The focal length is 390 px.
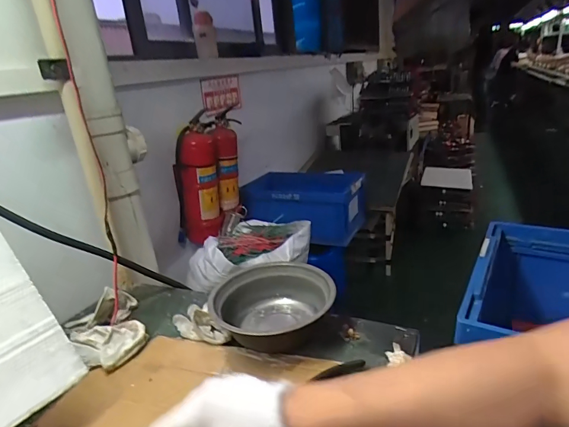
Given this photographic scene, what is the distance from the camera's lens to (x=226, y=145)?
144.5 centimetres

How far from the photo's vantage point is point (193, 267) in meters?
1.104

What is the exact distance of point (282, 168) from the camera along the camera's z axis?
283.8 centimetres

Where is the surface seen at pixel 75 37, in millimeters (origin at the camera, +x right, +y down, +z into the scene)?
(-398, -335, 740)

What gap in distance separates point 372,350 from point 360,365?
0.052 m

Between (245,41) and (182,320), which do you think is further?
(245,41)

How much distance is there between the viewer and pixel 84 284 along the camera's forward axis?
0.689 meters

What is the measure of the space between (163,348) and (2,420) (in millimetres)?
219

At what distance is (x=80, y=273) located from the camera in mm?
677

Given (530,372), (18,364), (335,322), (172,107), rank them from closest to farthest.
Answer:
(530,372) → (18,364) → (335,322) → (172,107)

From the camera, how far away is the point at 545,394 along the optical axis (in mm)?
287

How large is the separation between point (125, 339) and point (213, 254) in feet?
1.503

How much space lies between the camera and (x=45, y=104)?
666mm

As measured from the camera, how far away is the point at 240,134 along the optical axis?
2366 millimetres

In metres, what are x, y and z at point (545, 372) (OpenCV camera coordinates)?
(0.194, 0.118, 0.289)

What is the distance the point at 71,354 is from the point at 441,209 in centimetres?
237.0

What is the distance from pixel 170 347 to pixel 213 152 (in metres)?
0.928

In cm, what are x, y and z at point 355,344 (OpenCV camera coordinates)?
(10.4, 19.1, 56.5)

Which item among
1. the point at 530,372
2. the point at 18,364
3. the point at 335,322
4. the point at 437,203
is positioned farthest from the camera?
the point at 437,203

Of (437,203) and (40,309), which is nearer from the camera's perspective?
(40,309)

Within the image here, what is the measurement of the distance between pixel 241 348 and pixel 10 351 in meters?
0.283

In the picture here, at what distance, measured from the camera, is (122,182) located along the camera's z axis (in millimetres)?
917

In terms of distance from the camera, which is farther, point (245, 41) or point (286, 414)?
point (245, 41)
